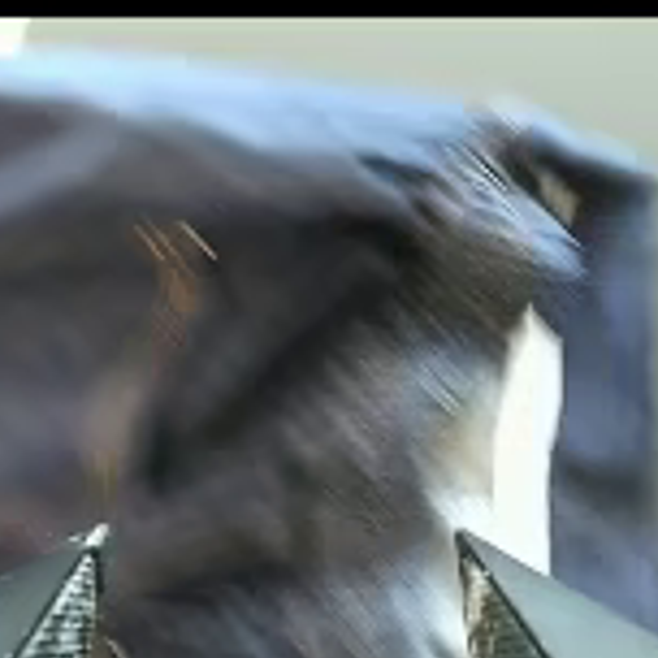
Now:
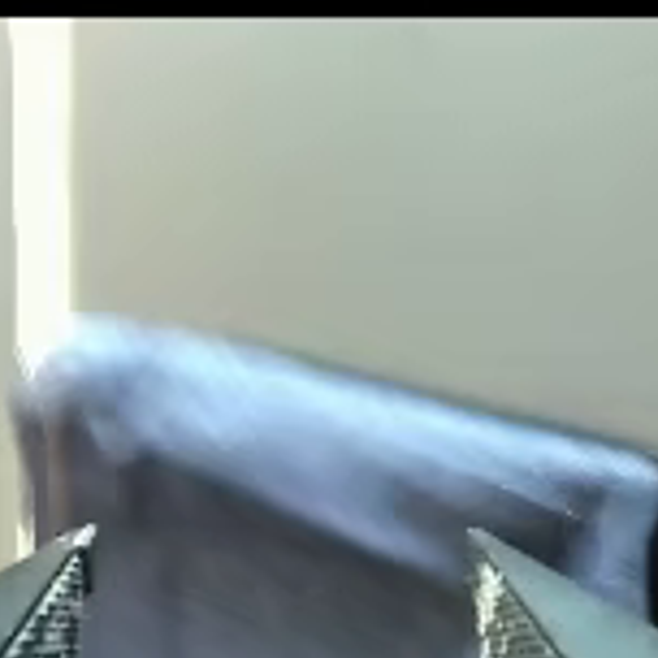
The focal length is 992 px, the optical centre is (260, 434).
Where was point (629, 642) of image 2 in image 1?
on the gripper
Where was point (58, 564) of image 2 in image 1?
on the gripper
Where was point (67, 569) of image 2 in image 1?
on the gripper
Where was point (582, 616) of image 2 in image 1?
on the gripper
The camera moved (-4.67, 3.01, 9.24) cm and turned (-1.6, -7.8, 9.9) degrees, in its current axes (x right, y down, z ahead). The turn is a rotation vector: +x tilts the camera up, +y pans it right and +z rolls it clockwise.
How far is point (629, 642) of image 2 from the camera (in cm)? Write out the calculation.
Match in image 1: it moves with the camera, so can't triangulate
Depth ≈ 12.4 cm
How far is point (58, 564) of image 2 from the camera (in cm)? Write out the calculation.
Match in image 1: it moves with the camera, so can't triangulate
Depth ≈ 15.3 cm
